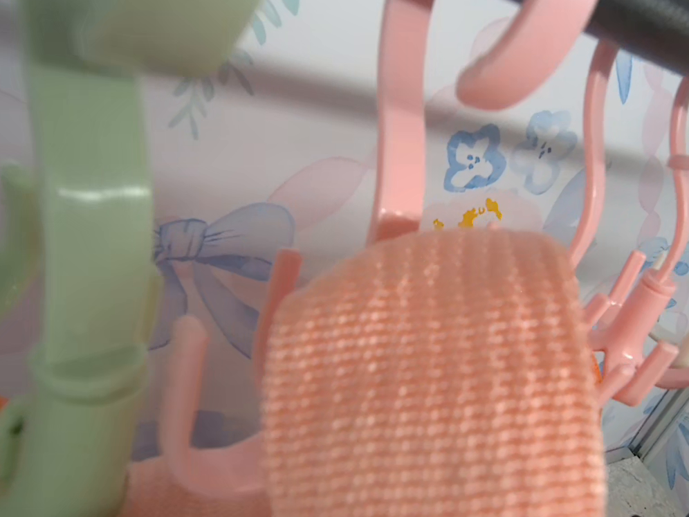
Q1. From where this photo was taken, how far away is the spot at pixel x=391, y=1?
A1. about 7.3 cm

Q2. Tell me how far into the scene the spot at pixel x=296, y=102 sits, measured from the camera.
A2. about 31.7 cm

Q3. Depth to the spot at pixel x=342, y=149, please.
A3. about 34.1 cm

